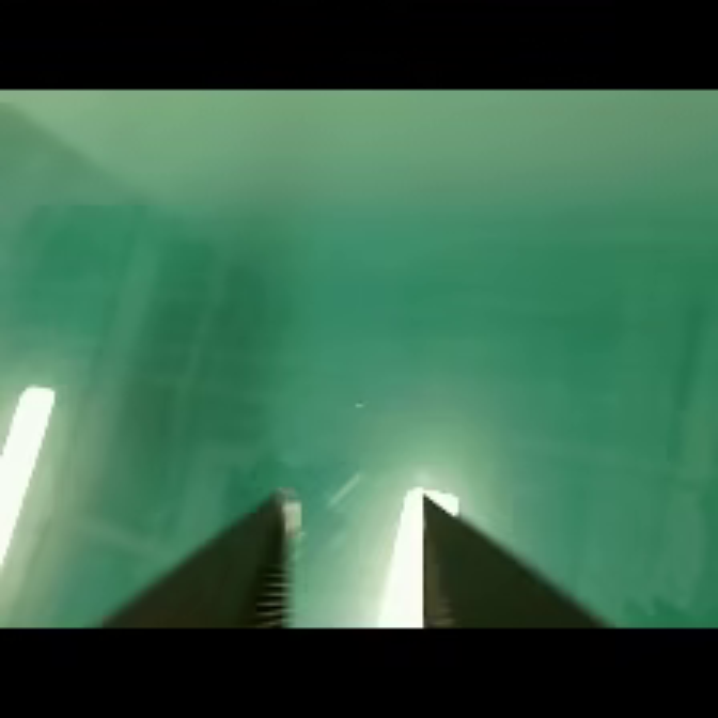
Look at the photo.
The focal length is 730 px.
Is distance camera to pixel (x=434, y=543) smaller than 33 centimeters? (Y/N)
Y
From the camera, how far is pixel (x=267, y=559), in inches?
5.4 inches
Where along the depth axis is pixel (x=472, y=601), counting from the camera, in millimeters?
114 millimeters
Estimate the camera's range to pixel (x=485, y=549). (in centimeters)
12.8 centimeters
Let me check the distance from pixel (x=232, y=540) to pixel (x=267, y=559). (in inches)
0.3 inches
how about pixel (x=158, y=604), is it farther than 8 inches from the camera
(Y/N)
N
